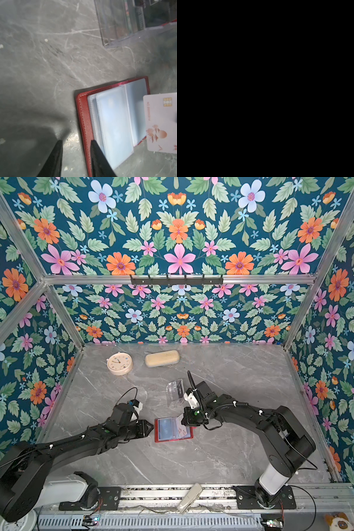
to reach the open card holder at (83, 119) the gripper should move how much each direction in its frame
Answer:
right by 0.7 centimeters, up by 0.6 centimeters and forward by 2.7 centimeters
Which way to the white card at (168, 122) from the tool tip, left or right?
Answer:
right
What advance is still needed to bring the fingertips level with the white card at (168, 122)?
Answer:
4.1 centimeters
